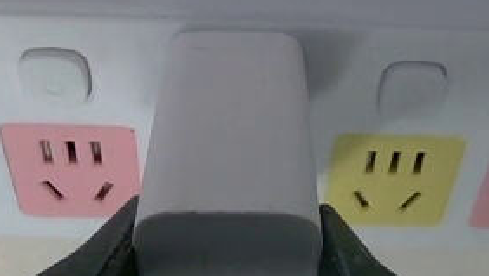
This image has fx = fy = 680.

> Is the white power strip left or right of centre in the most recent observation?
Right.
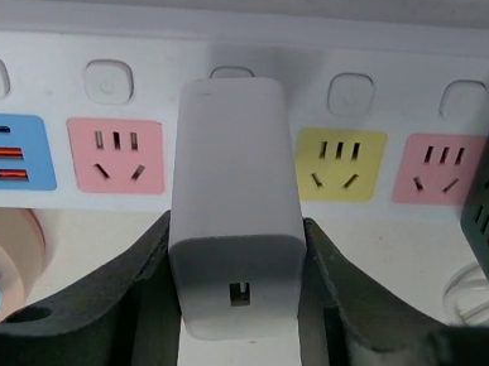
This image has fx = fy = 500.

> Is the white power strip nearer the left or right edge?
Left.
